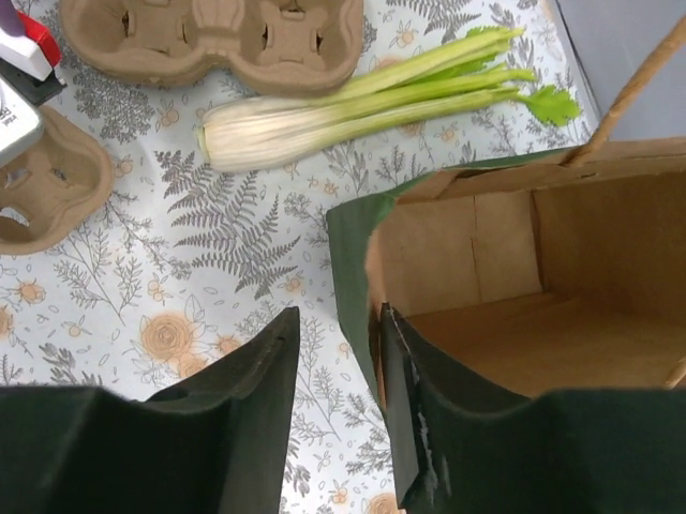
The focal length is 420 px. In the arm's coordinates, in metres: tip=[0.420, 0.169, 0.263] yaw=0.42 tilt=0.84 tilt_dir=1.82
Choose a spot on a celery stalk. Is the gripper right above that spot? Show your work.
Celery stalk: at (364, 102)
Spot straight below the gripper: (293, 269)
Error right in the image ≈ 0.059 m
Error up in the image ≈ 0.145 m
Image right, in the arm's axes = (cos(yaw), sin(yaw)) = (cos(0.42), sin(0.42)) = (0.913, 0.408)
Image up, in the arm's axes = (-sin(yaw), cos(yaw)) = (-0.408, 0.913)
Move = error right × image right + error up × image up = 0.059 × (0.913, 0.408) + 0.145 × (-0.408, 0.913) = (-0.005, 0.156) m
Goal = tip + move = (0.420, 0.169) + (-0.005, 0.156) = (0.415, 0.325) m
Length of the move = √((-0.005)² + 0.156²) = 0.156 m
Lined up (within 0.02 m)? 0.156 ≥ 0.02, so no
